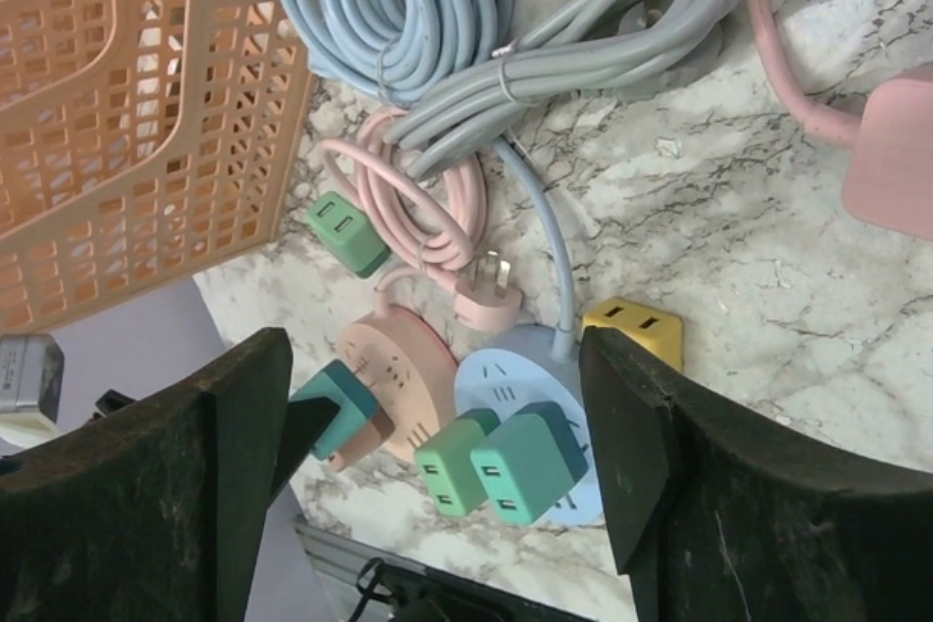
Q1. If motion from the green adapter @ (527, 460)'s position to the teal plug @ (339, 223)'s position continued one more equal step, would it end up to the left or right of the teal plug?
A1. left

Q2. If the green adapter stays put and the teal plug is nudged sideways toward it, is the teal plug nudged left or right?
A2. right

Q3. Were the photo printed and hung upside down on a wall, which of the green adapter or the teal plug would be seen nearer the ceiling?
A3. the green adapter

